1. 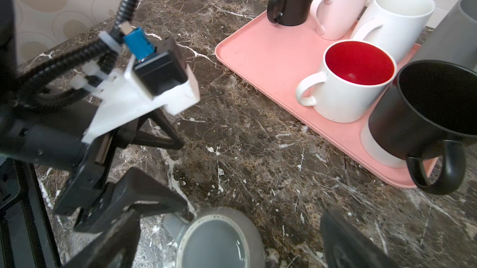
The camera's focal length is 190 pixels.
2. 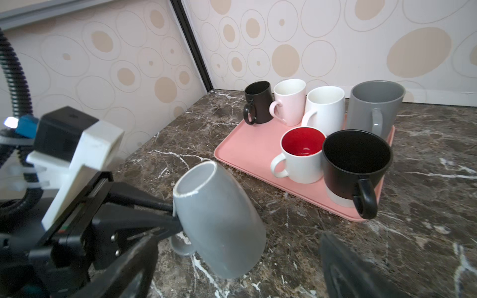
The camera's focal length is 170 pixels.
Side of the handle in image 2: right.
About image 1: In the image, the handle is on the right.
